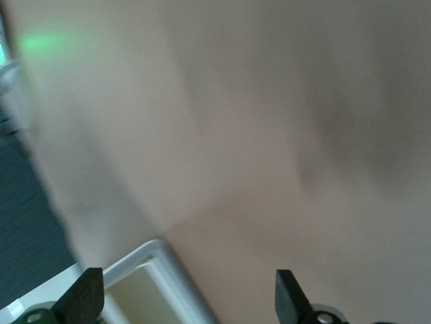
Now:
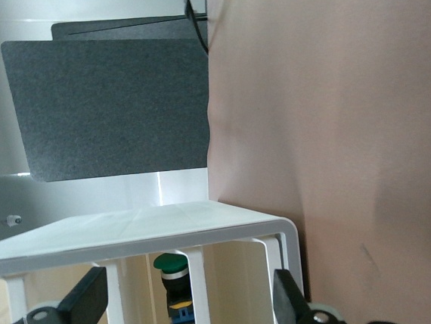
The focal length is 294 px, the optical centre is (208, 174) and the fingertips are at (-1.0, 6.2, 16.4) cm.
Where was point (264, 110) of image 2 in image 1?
[105, 182]
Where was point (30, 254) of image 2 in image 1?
out of view
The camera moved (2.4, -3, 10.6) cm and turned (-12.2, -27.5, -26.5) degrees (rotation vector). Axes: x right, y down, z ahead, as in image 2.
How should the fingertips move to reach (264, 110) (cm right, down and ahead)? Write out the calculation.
In image 1: (105, 182)
Lens distortion: small
Corrected for the turn = (105, 182) rotated by (12.2, 27.5, 26.5) degrees = (267, 107)
Disparity in x = 267 − 264 = 3 px, too small to triangulate
Estimated depth ≈ 31.2 cm
Right of the camera = (x − centre x) × depth ÷ focal length = (264 − 208) × 31.2 ÷ 294 = 5.9 cm
Down from the camera = (y − centre y) × depth ÷ focal length = (110 − 174) × 31.2 ÷ 294 = -6.8 cm
From the fingertips = (right, down, depth) − fingertips = (5.9, -6.8, 31.2) − (-1.0, 6.2, 16.4) = (6.9, -13.0, 14.8) cm
Between the fingers? no
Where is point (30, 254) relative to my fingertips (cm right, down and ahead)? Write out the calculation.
In image 1: out of view, so can't triangulate
Estimated depth ≈ 21.2 cm
Right of the camera = (x − centre x) × depth ÷ focal length = (30 − 208) × 21.2 ÷ 294 = -12.8 cm
Down from the camera = (y − centre y) × depth ÷ focal length = (254 − 174) × 21.2 ÷ 294 = 5.8 cm
From the fingertips = (right, down, depth) − fingertips = (-12.8, 5.8, 21.2) − (-1.0, 6.2, 16.4) = (-11.8, -0.4, 4.8) cm
Between the fingers? no
